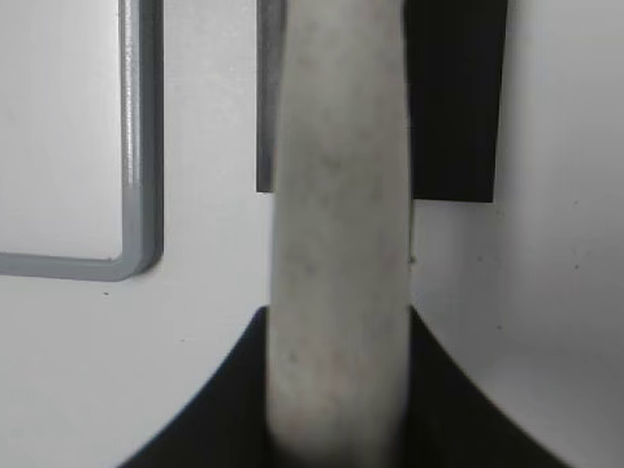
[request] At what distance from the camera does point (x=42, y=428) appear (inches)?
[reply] 9.7in
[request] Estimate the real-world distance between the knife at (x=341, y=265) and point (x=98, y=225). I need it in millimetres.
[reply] 166mm
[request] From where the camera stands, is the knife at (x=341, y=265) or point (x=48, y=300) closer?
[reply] the knife at (x=341, y=265)
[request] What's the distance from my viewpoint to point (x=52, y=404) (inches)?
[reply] 9.6in
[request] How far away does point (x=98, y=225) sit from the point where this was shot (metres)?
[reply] 0.219m
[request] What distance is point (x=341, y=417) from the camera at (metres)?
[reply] 0.076m
